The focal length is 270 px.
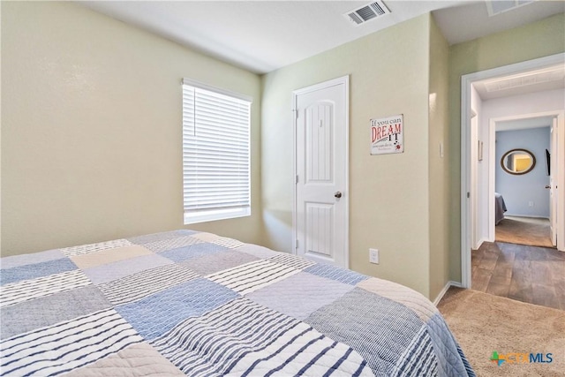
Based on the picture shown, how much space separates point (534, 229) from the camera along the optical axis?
5312 millimetres

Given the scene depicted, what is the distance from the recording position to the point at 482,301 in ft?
7.50

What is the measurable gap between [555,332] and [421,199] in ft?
3.97

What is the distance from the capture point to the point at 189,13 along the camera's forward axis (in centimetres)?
208

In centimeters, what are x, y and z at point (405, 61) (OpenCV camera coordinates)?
(103, -106, 222)

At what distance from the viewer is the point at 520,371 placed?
1498 mm

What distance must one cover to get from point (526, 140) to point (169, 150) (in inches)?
323

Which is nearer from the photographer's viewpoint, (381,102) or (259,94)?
(381,102)

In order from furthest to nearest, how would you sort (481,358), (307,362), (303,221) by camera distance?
1. (303,221)
2. (481,358)
3. (307,362)

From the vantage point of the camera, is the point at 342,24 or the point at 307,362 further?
the point at 342,24

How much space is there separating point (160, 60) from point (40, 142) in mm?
1163

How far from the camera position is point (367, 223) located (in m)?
2.48

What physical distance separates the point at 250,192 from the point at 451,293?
230 cm

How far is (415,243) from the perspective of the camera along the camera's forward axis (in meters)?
2.20

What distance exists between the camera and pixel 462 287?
2.58 metres

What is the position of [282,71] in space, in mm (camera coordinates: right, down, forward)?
(-5, -1371, 3117)

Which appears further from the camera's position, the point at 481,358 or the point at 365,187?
the point at 365,187

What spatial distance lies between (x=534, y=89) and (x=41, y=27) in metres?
5.68

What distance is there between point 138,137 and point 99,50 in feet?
2.24

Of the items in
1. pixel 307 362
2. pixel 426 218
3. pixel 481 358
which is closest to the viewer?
pixel 307 362

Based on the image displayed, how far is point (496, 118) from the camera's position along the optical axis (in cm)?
434

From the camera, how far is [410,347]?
0.70 meters

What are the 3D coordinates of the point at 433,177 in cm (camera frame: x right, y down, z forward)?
(124, -9, 220)
